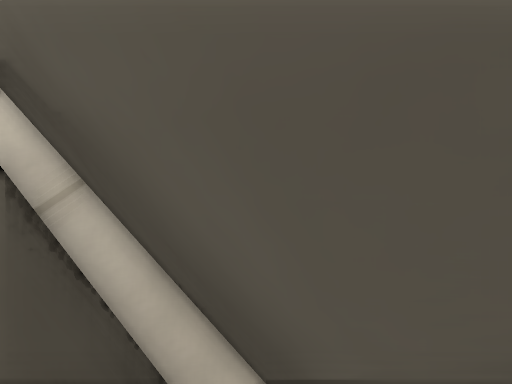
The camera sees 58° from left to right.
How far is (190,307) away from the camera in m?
0.57

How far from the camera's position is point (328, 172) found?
12.0 centimetres

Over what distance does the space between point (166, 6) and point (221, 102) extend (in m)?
0.03

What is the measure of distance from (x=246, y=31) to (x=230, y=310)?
0.31 meters

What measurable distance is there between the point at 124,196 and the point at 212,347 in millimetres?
212

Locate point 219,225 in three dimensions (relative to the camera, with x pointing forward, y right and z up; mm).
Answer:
(240, -19, -17)

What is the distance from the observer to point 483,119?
0.07 metres

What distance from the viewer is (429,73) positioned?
75 millimetres

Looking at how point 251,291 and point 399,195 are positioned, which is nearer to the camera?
point 399,195

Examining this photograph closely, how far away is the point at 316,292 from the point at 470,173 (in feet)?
0.38

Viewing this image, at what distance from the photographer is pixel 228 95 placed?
0.14 meters

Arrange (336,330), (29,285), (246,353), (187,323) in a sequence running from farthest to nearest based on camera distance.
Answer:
(187,323), (246,353), (336,330), (29,285)

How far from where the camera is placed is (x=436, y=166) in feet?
0.29

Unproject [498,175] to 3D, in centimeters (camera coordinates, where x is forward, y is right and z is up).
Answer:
(7.7, 4.0, 0.3)

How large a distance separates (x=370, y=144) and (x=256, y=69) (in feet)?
0.12

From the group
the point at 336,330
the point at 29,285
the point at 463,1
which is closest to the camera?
the point at 463,1

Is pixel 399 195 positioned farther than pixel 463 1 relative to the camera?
Yes

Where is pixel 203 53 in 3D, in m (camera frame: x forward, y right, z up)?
(0.133, -0.015, 0.040)

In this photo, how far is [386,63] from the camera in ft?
0.27

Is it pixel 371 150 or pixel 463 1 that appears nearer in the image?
pixel 463 1

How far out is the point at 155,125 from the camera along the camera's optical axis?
0.22 meters

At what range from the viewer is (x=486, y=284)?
9.8 centimetres

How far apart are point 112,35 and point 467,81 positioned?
151mm
